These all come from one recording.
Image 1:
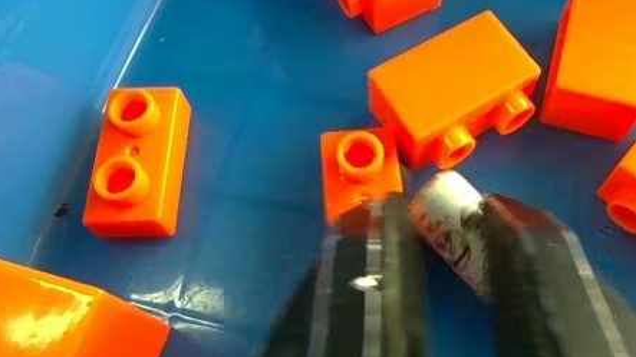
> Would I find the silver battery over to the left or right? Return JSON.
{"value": "right"}
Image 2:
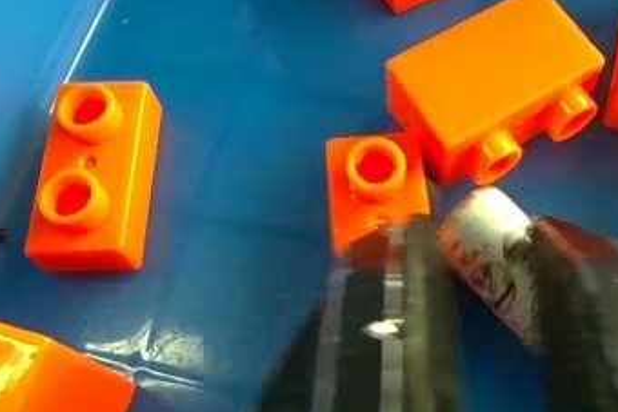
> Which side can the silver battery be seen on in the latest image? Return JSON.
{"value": "right"}
